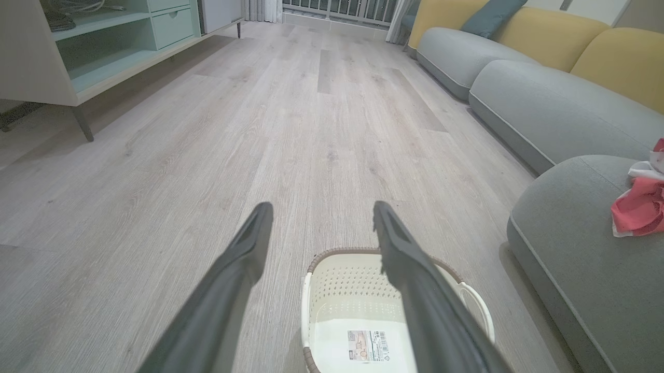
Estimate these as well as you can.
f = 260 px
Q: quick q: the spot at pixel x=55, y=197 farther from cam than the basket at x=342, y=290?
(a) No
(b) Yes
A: b
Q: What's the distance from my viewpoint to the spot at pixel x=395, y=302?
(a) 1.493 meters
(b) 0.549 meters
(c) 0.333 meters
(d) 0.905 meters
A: b
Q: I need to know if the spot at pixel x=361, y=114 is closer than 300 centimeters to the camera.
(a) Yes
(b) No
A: a
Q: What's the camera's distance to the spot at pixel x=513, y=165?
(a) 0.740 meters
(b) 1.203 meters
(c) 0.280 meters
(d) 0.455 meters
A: b
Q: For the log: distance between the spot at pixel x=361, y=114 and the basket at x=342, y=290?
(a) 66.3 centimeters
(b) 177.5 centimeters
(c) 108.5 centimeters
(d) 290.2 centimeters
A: c
